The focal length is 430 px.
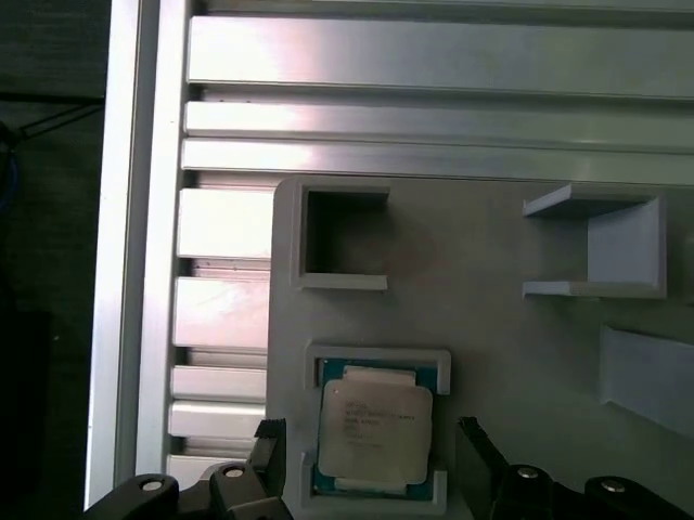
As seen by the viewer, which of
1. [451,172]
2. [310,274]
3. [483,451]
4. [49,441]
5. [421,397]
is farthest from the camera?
[49,441]

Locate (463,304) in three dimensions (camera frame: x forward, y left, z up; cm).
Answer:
(18.3, -5.0, -1.7)

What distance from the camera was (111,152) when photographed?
19.4 cm

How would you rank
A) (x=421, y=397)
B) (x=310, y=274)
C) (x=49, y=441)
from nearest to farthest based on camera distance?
(x=310, y=274)
(x=421, y=397)
(x=49, y=441)

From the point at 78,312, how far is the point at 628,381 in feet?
3.82

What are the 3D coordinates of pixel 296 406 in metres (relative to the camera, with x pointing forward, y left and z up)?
(0.182, 0.020, -0.060)

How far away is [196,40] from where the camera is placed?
195 mm

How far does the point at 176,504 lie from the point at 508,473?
79mm

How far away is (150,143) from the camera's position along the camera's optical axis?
0.645 feet

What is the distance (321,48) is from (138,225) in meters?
0.12

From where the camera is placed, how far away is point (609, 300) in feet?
0.60

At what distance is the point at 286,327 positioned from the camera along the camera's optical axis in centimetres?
18.4

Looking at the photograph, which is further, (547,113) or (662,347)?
(547,113)

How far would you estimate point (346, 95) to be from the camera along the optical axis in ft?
0.64

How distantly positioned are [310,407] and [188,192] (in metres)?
0.11

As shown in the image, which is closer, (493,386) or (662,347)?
(662,347)

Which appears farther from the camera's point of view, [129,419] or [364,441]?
[129,419]

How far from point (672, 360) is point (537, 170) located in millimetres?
91

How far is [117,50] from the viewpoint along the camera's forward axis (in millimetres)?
195

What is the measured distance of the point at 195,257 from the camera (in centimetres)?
19.4

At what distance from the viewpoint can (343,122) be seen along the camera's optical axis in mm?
194

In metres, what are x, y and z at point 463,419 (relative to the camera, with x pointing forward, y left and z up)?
(0.143, -0.040, -0.052)

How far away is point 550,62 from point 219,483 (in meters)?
0.21
